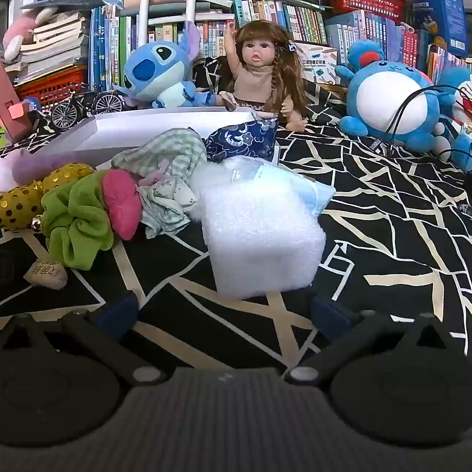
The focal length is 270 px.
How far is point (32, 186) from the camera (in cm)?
19.1
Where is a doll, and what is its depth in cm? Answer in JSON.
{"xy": [259, 69], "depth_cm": 46.0}
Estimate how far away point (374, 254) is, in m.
0.189
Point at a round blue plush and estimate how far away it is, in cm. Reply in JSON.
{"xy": [389, 98], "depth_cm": 39.1}
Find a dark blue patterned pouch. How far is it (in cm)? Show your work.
Pixel: (240, 142)
Opposite edges: (207, 138), (274, 135)
Size in the image = √((274 - 207)² + (138 - 135)²) = 67 px
Physical size ≈ 6.3 cm
Depth = focal length · physical size / size in the image = 270 · 6.3 / 67 = 25.4 cm
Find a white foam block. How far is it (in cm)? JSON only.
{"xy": [262, 247], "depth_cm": 13.8}
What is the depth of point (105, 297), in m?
0.152
